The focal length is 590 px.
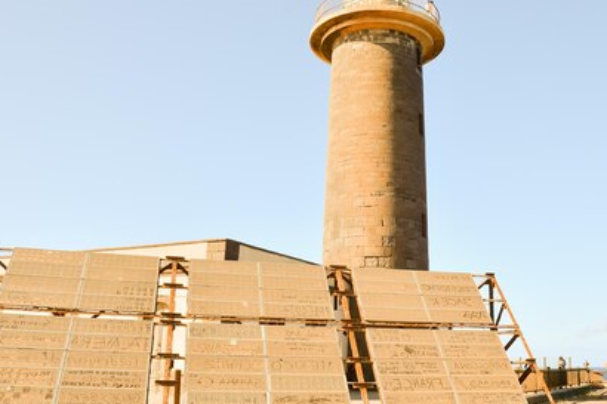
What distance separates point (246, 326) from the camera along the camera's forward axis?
37.1 feet

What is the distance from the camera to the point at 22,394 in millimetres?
9707

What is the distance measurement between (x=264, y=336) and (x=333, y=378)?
1.53m

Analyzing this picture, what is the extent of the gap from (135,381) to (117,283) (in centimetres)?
238

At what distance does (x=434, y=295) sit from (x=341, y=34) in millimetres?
10360

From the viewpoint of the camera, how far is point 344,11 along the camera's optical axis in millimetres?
18925

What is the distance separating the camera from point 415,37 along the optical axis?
19.5m

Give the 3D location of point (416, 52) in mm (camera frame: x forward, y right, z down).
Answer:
(19586, 3845, -5063)

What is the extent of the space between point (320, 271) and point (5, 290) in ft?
20.1

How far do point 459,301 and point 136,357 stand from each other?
6.80 metres

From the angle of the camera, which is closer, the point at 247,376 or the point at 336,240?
the point at 247,376

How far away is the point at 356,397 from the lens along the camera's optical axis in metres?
16.0

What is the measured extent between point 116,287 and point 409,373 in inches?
232

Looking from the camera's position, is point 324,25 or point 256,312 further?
point 324,25

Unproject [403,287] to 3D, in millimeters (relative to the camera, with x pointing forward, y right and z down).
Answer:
(12962, 2230, 1904)

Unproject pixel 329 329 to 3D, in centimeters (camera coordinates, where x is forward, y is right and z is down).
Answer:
(1165, 53, 252)

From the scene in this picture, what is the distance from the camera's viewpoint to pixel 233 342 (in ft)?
35.8

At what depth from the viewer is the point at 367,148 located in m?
18.1

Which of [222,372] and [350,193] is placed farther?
[350,193]

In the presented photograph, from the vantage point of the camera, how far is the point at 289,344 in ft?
36.6

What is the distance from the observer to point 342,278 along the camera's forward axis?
1314cm
